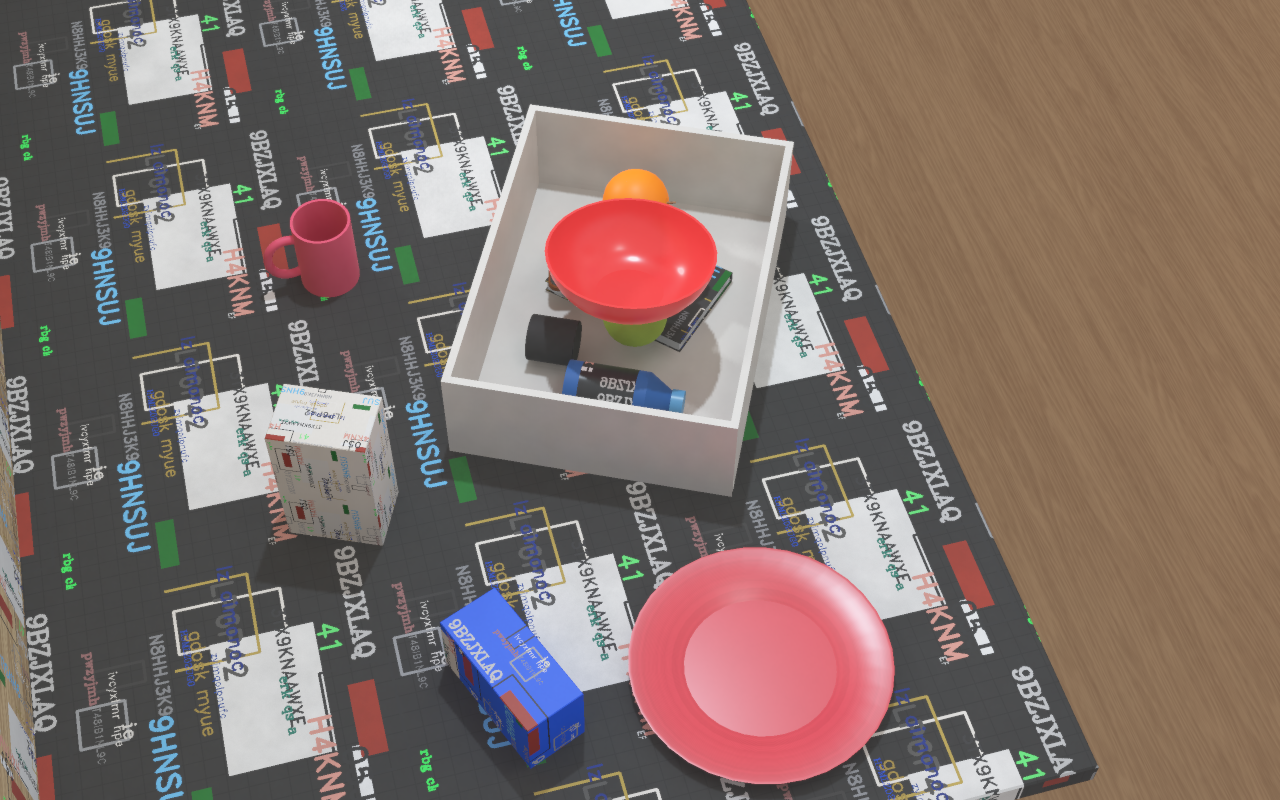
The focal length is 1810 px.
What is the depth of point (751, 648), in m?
1.755
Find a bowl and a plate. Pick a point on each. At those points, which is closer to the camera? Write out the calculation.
Bowl: pixel (630, 259), depth ≈ 194.2 cm
Plate: pixel (761, 665), depth ≈ 174.4 cm
Comparison: 174.4 < 194.2
Closer: plate
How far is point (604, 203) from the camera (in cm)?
192.9
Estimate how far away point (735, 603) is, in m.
1.785
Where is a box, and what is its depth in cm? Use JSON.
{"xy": [333, 463], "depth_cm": 171.6}
